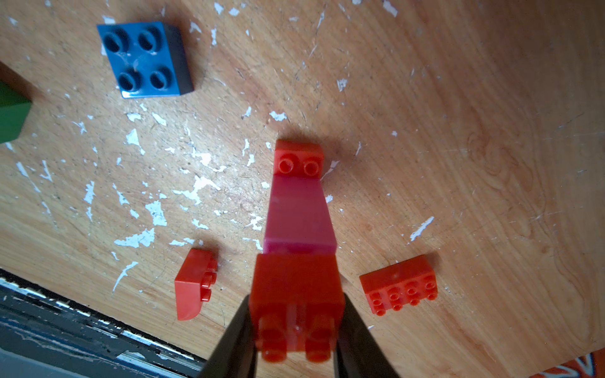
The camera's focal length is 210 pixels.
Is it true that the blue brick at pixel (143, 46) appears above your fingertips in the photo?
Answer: yes
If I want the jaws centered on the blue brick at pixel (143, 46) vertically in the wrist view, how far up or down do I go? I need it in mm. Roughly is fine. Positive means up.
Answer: 98
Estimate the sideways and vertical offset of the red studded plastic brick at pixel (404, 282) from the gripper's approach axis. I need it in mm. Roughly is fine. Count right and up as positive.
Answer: [97, -72]
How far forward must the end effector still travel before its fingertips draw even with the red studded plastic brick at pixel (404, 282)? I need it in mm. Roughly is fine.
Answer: 73
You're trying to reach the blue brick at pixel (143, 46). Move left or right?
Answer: left
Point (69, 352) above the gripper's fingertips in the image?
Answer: no
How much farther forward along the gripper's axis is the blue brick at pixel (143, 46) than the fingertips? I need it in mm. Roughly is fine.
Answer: 58
